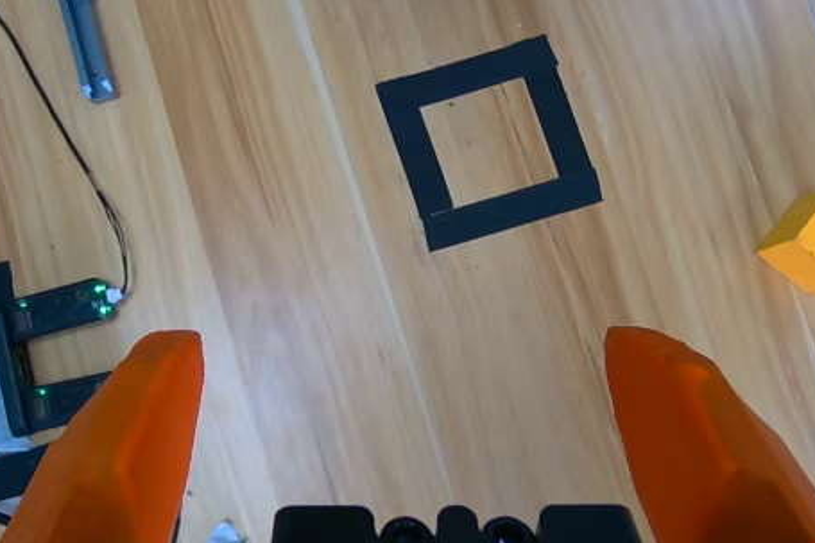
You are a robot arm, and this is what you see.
Tell me if the black tape square at pixel (466,68) is wider than 4 centimeters. Answer: yes
